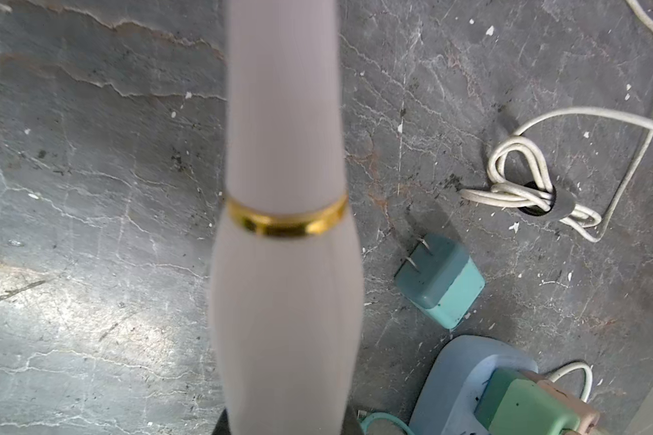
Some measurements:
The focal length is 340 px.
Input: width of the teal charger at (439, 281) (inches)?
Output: 2.0 in
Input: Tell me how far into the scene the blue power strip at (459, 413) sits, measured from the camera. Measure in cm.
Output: 24.0 cm
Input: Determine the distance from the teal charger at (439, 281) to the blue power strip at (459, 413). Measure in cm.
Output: 10.7 cm
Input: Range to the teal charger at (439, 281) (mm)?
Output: 197 mm
